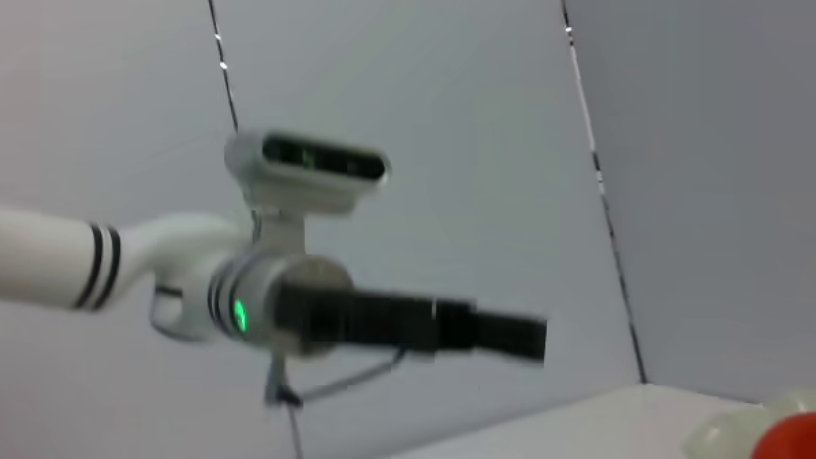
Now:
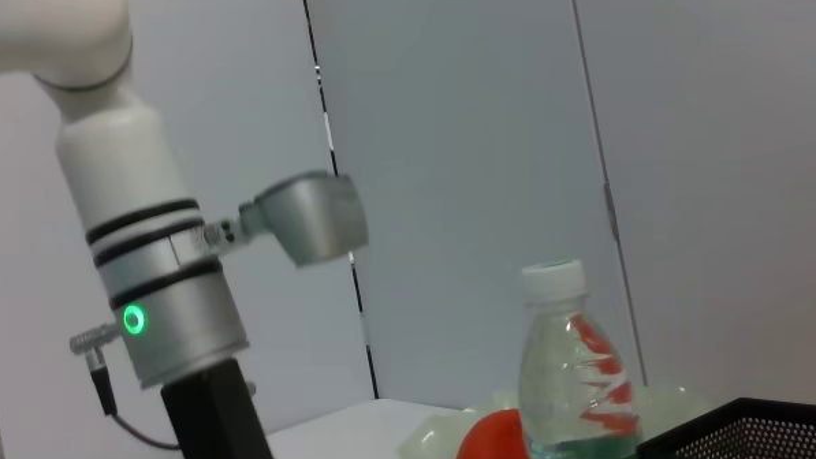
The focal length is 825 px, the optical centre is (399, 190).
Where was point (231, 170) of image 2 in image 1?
[485, 154]
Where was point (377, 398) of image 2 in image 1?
[645, 382]
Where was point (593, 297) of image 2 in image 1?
out of view
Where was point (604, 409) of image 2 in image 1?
out of view
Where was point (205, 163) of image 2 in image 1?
[460, 148]
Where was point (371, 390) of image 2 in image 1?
[636, 372]
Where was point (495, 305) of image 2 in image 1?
[780, 290]
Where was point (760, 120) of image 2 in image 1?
out of view
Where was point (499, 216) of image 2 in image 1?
[783, 194]
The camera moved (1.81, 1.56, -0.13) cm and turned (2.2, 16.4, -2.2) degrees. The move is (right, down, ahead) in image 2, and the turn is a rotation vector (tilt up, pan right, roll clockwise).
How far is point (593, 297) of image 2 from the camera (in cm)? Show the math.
Same point in image 1: out of view, so can't triangulate
Depth by eye ≈ 70.6 cm
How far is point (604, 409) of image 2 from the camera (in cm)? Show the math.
Same point in image 1: out of view, so can't triangulate
Depth by eye ≈ 40.4 cm
